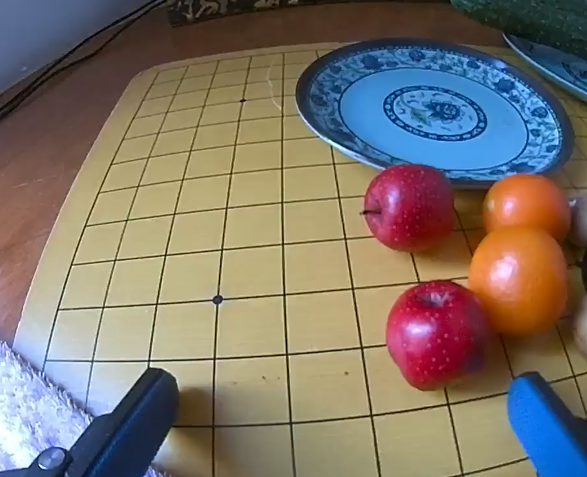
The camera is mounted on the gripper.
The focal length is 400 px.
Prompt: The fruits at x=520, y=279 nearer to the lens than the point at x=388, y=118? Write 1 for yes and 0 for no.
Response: 1

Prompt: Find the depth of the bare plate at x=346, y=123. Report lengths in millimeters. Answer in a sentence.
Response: The distance from the camera to the bare plate at x=346, y=123 is 189 millimeters.

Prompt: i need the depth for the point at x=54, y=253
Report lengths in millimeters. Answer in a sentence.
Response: The depth of the point at x=54, y=253 is 161 millimeters.

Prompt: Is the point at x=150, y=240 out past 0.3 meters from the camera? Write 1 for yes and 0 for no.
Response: 0

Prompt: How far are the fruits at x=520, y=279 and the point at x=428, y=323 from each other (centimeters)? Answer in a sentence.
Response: From the fruits at x=520, y=279 to the point at x=428, y=323 it is 3.1 centimeters.

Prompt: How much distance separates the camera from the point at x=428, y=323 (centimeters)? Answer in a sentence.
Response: Measured from the camera, the point at x=428, y=323 is 9.3 centimeters away.

